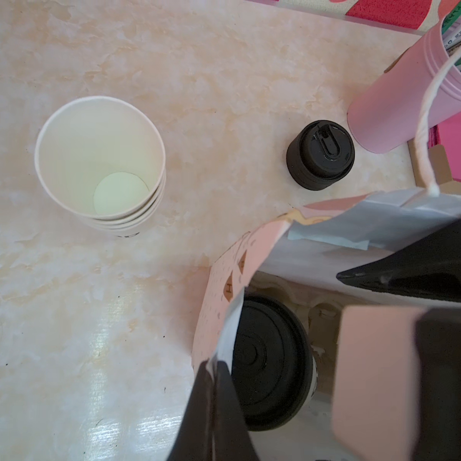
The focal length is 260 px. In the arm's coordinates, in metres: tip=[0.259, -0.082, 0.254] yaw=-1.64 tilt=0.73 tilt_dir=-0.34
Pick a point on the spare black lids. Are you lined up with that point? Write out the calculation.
Spare black lids: pixel (320, 156)
Spot straight below the gripper: (169, 314)
Offset right in the picture ~ 0.198 m
Offset up in the picture ~ 0.197 m
Picture right, in the arm's axes = (cos(yaw), sin(yaw)) = (cos(-1.64), sin(-1.64)) = (-0.069, -0.998)
Picture up, in the arm's axes = (-sin(yaw), cos(yaw)) = (0.998, -0.069)
Move = offset right * picture right + offset up * picture up = 0.198 * (-0.069, -0.998) + 0.197 * (0.998, -0.069) = (0.183, -0.211) m
Goal = tip + move = (0.259, -0.082) + (0.183, -0.211) = (0.442, -0.293) m
Length of the move = sqrt(0.183**2 + (-0.211)**2) = 0.279 m
Lined up (within 0.02 m)? 0.279 >= 0.02, so no
